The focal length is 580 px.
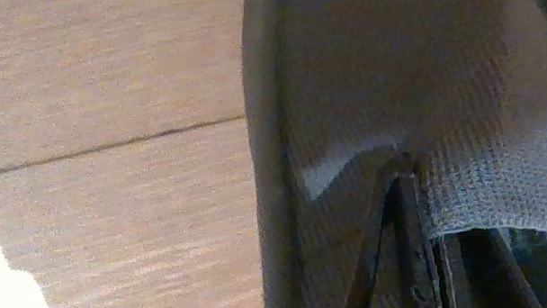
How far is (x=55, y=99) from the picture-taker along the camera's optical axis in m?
0.201

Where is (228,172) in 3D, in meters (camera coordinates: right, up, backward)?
(-0.015, -0.007, -0.206)

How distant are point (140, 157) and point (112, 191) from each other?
1.4 cm

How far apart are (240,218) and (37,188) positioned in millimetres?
64

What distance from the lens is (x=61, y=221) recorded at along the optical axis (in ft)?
0.646

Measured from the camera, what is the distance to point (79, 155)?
0.201m

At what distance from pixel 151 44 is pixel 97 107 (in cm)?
2.7

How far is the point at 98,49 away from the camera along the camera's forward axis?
20.3 centimetres

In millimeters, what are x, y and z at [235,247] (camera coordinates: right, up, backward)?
(-12, -32, -204)

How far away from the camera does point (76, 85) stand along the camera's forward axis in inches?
7.96

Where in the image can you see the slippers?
[409, 67]

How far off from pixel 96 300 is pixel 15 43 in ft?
0.277

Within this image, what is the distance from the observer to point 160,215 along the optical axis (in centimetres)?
20.1

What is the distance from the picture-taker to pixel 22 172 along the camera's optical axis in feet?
0.646

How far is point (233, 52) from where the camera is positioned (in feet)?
0.688
